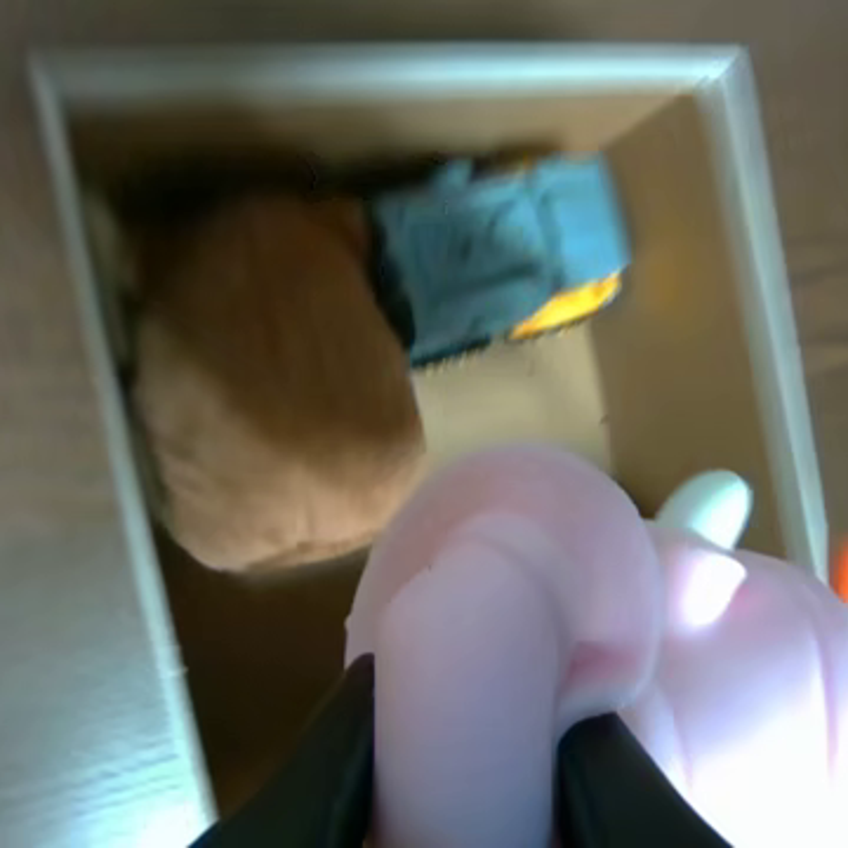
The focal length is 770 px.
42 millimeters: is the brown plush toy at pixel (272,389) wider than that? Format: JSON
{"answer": true}

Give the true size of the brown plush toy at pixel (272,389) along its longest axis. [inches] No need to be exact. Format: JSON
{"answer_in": 4}

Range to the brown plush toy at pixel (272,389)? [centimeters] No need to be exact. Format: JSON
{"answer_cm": 19}

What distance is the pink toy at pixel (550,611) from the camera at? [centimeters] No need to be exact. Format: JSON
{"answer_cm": 8}

